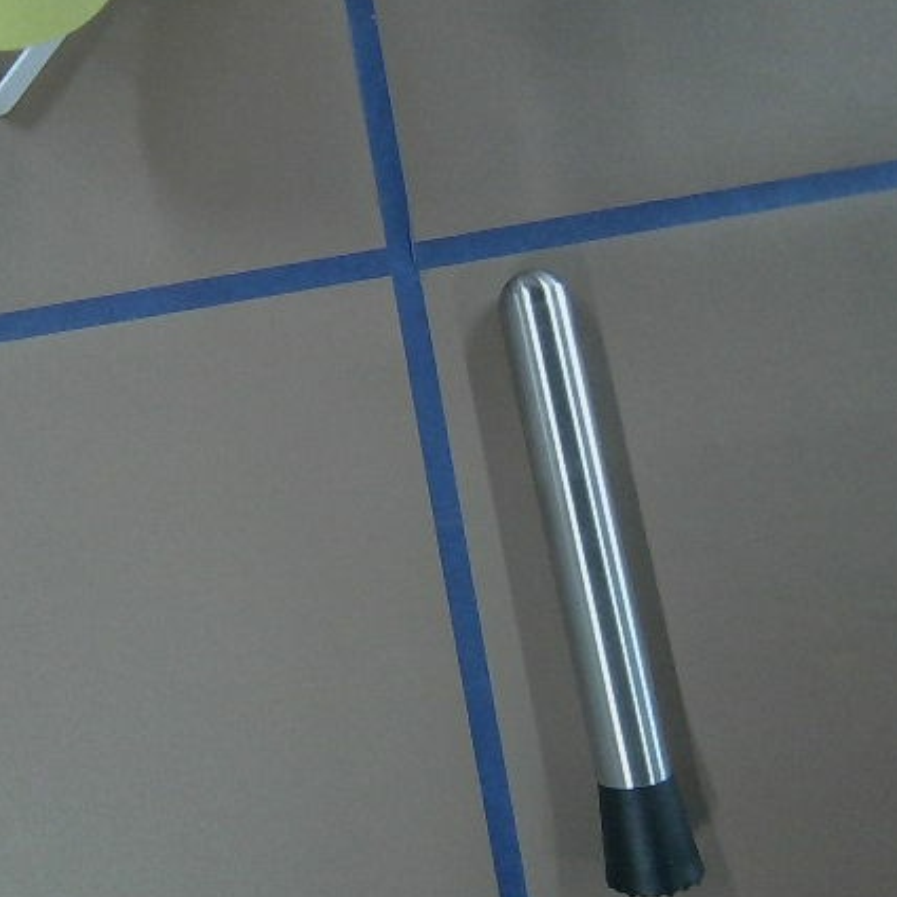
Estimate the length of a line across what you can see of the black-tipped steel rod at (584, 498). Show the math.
Actual span ≈ 20.9 cm
Endpoints: (543, 272), (658, 894)
Span in the image = √((658 − 543)² + (894 − 272)²) = 633 px
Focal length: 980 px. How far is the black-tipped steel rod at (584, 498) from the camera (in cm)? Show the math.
Distance from the camera = focal length × actual span / span in the image = 980 × 20.9 / 633 = 32.4 cm
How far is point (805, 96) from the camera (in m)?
0.34
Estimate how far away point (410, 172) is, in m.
0.34
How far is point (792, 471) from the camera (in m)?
0.34
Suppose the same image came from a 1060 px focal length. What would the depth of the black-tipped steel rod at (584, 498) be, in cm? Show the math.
Distance from the camera = focal length × actual span / span in the image = 1060 × 20.9 / 633 = 35.0 cm
